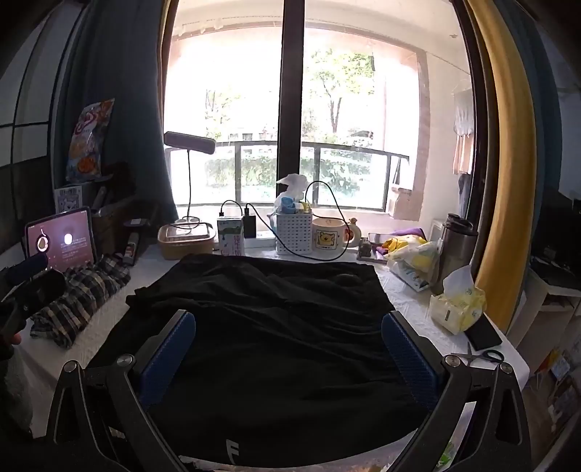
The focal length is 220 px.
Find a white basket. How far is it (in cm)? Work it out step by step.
Pixel: (293, 228)
Endpoints: (293, 214), (293, 251)
Size in the image = 251 − 214 = 37 px
True size ≈ 10.4 cm
Distance from the camera = focal length × true size ÷ size in the image = 220 × 10.4 ÷ 37 = 61.8 cm
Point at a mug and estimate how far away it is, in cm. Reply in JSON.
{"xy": [331, 235], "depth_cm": 60.4}
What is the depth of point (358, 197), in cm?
227.1
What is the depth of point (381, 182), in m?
2.184
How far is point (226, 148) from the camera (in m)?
1.986
